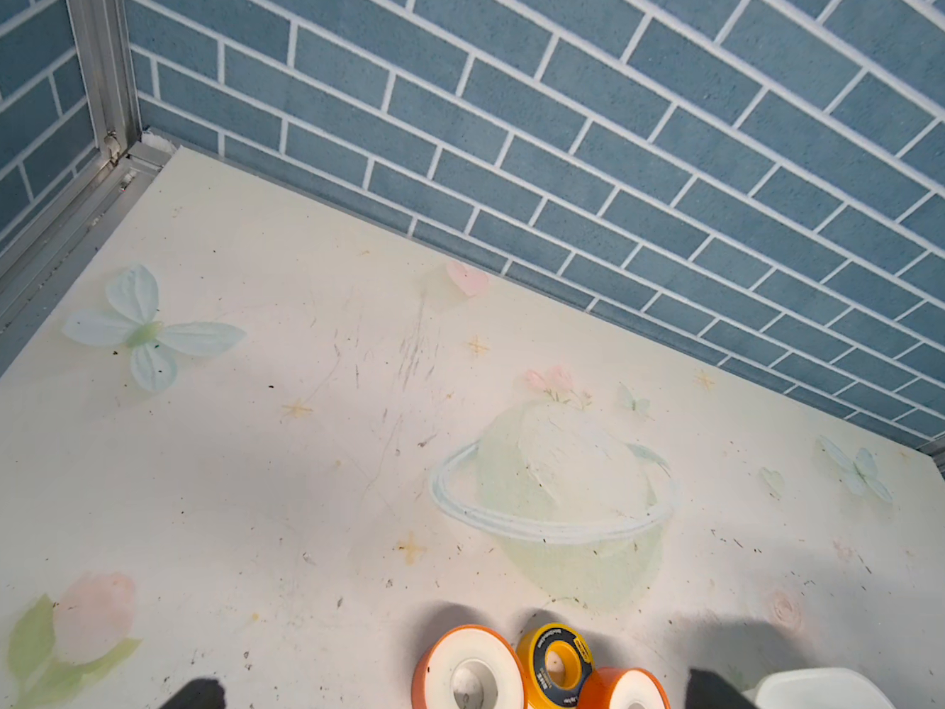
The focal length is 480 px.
Along the line the hand is pointing, how far ahead of the fingertips does the black-faced yellow spool @ (553, 651) lie? -> 181 millimetres
Tell me the sideways distance I'd have to cover to line up with the orange-and-white spool @ (468, 675). -> right 13 millimetres
How much farther forward along the approach axis is the orange-and-white spool @ (468, 675) than the fingertips? -> 155 millimetres
For alignment with the black-faced yellow spool @ (553, 651), is a left correction of the hand required? (yes/no) -> no
